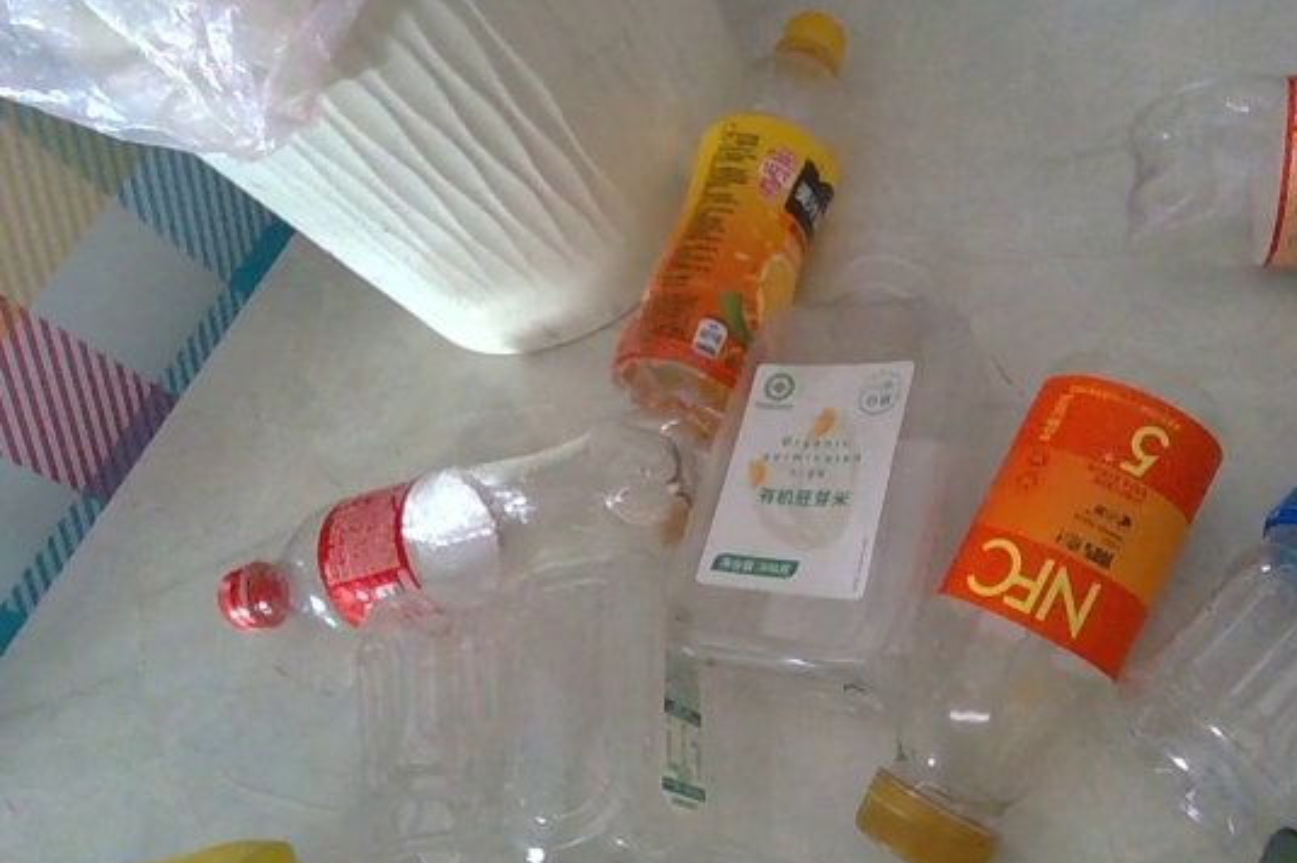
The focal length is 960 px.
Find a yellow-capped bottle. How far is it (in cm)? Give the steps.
Location: (767, 170)
Endpoints: (689, 191), (810, 242)
Apparent size = sqrt((810 - 689)**2 + (242 - 191)**2) = 131 px
Real size ~ 5.4 cm
Distance = focal length * real size / apparent size = 960 * 5.4 / 131 = 39.6 cm
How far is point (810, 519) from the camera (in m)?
0.31
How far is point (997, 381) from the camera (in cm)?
36.3
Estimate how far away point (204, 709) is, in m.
0.47
